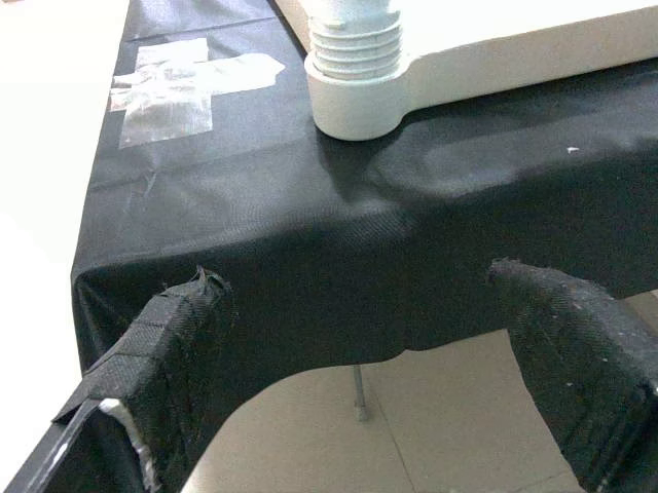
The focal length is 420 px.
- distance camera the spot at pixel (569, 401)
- Estimated at 75 millimeters.
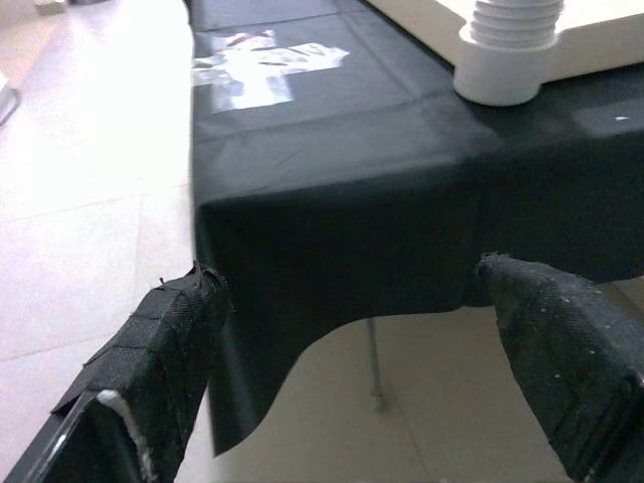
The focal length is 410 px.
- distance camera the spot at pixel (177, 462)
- Estimated at 77 millimeters.
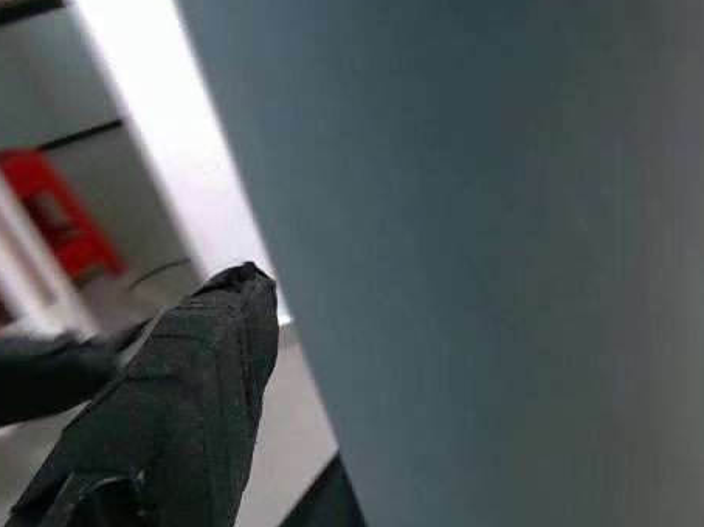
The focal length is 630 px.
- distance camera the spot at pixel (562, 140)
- Estimated at 40 millimeters.
